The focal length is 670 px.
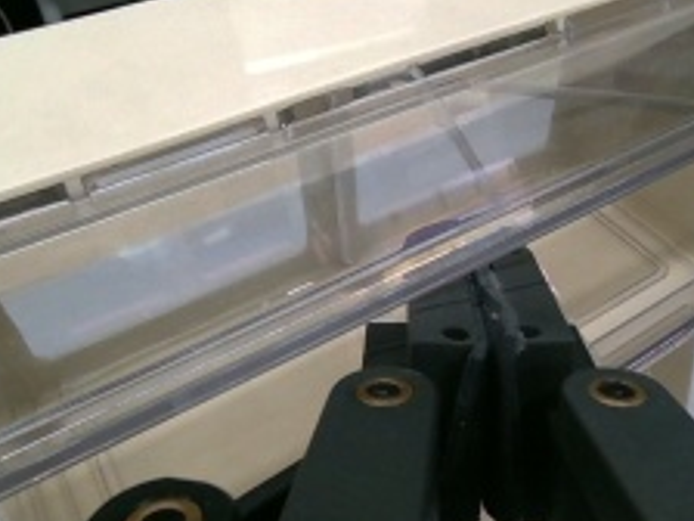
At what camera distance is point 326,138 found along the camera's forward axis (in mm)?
156

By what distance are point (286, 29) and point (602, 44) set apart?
0.085 metres

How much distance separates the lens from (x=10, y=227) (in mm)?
131

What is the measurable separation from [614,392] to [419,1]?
0.144m

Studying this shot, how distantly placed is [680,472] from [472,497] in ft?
0.105

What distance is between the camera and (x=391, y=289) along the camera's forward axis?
92 mm

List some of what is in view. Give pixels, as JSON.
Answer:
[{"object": "clear lid", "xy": [413, 274]}]

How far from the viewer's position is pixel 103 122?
149 millimetres

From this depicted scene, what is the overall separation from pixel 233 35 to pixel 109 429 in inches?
4.86

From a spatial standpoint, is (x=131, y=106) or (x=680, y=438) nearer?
(x=680, y=438)

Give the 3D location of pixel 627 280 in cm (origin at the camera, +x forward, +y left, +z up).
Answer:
(25.8, -11.2, -0.8)

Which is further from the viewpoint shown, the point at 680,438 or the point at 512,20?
the point at 512,20

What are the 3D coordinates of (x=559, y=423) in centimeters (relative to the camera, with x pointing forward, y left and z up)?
(7.3, -2.4, -1.8)

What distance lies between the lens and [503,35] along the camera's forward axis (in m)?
0.174

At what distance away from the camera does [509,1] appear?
0.185m

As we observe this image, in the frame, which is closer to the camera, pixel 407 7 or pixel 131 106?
pixel 131 106

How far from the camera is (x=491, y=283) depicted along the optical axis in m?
0.094

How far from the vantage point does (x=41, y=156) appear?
0.134 meters
